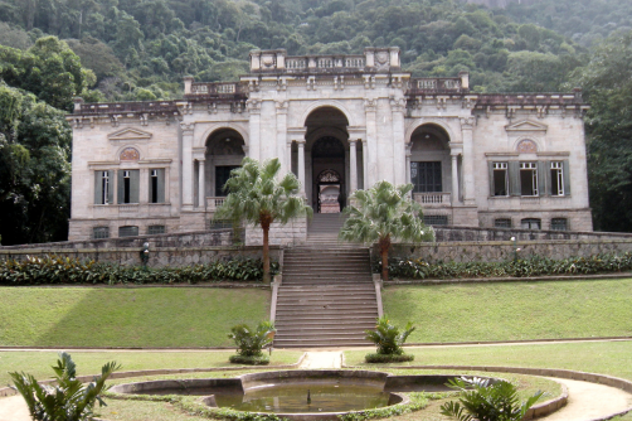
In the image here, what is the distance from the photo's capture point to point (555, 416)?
977 centimetres

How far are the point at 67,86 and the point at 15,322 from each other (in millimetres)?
29738

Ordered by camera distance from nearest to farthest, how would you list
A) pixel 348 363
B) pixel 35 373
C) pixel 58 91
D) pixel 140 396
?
pixel 140 396
pixel 35 373
pixel 348 363
pixel 58 91

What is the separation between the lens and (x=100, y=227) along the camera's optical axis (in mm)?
40001

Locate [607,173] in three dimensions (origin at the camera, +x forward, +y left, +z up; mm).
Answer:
(41666, -18756, 2393)

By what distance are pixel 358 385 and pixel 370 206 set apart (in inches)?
583

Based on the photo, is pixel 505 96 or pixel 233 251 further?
pixel 505 96

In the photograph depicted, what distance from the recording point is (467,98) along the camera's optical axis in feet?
124

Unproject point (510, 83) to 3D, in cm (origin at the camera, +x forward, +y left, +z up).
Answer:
(6008, -1795, 1168)

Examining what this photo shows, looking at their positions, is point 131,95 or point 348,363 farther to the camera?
point 131,95

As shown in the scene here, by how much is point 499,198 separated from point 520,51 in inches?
1668

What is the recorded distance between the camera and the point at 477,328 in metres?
22.1

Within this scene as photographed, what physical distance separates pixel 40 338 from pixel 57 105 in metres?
31.1

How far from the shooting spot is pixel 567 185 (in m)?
38.9

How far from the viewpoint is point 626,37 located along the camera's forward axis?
46.2 meters

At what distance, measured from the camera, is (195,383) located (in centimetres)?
1291

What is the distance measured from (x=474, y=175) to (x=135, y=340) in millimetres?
23531

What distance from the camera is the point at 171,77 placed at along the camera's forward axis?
247 ft

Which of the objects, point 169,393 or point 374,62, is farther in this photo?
point 374,62

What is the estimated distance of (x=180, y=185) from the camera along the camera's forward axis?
130ft

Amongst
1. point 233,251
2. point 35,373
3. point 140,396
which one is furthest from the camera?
point 233,251

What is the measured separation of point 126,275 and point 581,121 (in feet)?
91.1

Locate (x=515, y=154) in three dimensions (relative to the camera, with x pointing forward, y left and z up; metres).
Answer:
(39.12, -12.00, 3.37)
